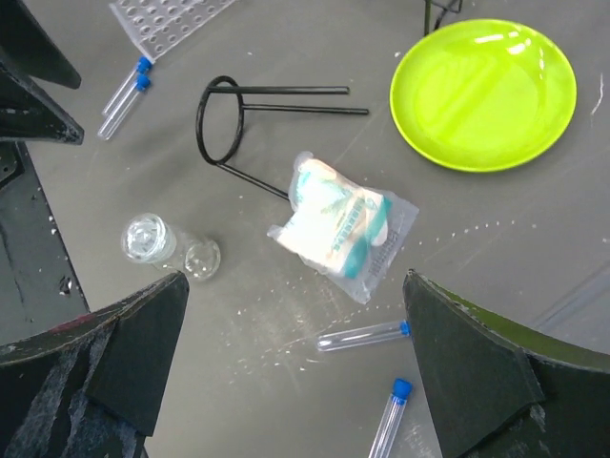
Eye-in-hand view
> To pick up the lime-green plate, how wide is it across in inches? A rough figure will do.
6
